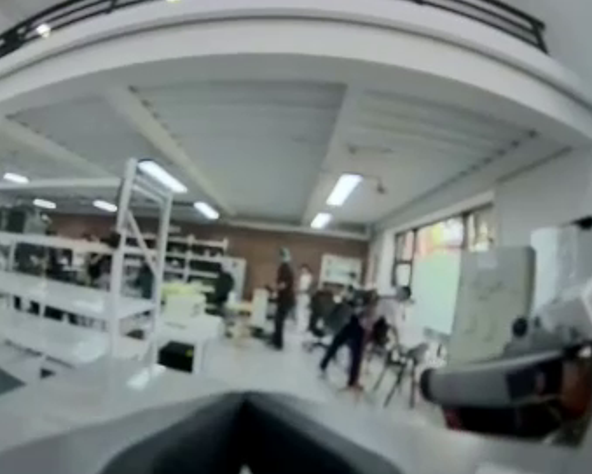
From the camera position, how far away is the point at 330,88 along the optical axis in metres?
2.112

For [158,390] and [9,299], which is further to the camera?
[9,299]

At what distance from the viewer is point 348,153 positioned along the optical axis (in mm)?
3236

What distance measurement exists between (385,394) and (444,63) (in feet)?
11.351

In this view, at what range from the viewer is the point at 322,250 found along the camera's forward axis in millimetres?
5778

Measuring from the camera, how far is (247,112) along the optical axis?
8.237ft

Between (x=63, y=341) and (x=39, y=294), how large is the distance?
17.26 inches

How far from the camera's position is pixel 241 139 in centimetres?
304.4

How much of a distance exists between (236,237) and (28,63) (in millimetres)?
4649

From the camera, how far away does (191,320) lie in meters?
2.275

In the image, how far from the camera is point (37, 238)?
1336mm

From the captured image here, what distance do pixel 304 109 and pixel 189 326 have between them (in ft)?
7.626

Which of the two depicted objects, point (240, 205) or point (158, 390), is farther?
point (240, 205)

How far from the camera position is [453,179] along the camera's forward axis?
3.621 meters

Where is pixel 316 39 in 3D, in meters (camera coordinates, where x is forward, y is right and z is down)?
(1.410, 0.166, -1.165)

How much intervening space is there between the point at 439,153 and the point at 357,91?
1655mm

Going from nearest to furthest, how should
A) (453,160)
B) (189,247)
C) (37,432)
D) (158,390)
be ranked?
1. (37,432)
2. (158,390)
3. (453,160)
4. (189,247)

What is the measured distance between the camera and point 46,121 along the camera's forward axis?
225.1cm

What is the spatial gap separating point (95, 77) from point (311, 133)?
2.146 m

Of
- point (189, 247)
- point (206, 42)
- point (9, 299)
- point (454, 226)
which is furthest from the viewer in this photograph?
point (189, 247)

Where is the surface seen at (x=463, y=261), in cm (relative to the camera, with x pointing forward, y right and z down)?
(274.1, 183.6, 23.2)

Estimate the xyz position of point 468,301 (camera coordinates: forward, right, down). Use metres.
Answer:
(2.525, 1.799, 0.617)

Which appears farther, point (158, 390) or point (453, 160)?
point (453, 160)
